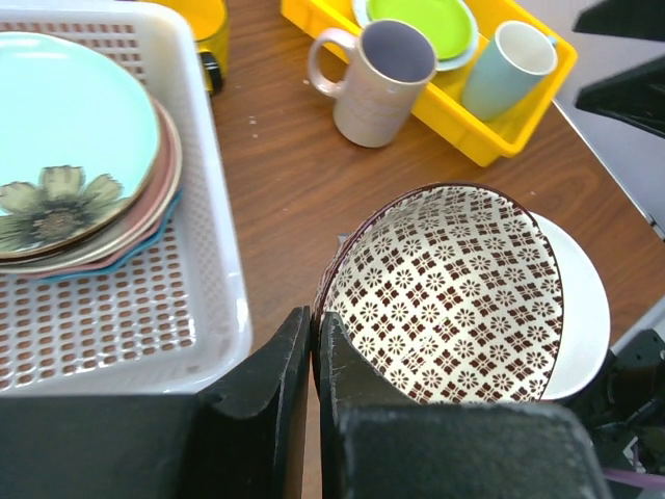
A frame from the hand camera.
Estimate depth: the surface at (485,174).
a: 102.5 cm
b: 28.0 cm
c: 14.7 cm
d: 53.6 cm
d
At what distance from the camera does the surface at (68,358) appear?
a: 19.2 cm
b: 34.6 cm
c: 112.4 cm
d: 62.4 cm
b
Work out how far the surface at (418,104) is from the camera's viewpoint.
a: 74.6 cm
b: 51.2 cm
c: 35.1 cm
b
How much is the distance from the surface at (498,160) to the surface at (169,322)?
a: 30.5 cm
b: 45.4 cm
b
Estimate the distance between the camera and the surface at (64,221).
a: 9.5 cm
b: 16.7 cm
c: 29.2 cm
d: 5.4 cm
c
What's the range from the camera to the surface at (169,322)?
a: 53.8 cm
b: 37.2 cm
b
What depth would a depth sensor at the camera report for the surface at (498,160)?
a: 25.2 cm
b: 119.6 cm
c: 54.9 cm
c
